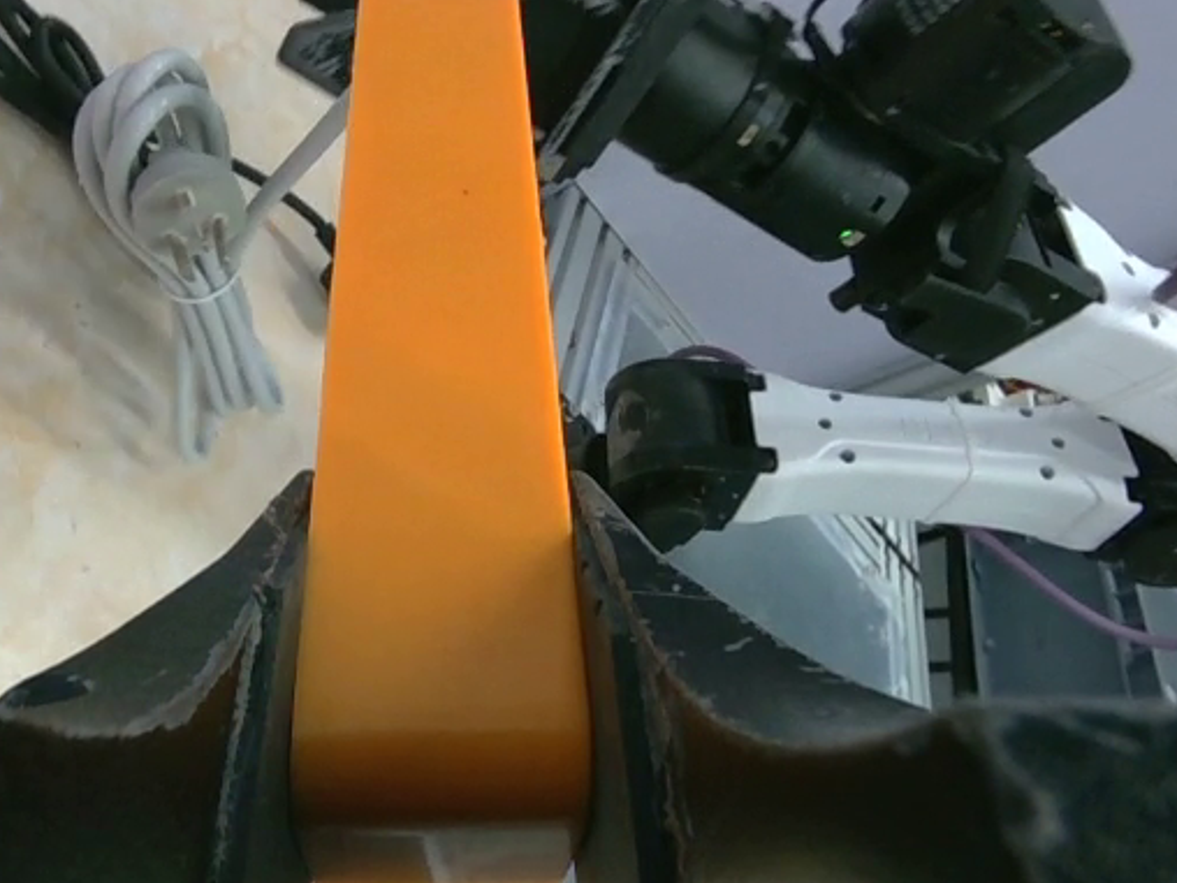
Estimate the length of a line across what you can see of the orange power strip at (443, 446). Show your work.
Physical span ~ 2.9 cm
Opposite edges: (318, 446), (564, 446)
Apparent span = 564 - 318 = 246 px
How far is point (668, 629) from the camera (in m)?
0.09
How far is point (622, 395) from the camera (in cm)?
51.6
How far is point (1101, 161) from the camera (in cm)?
69.4
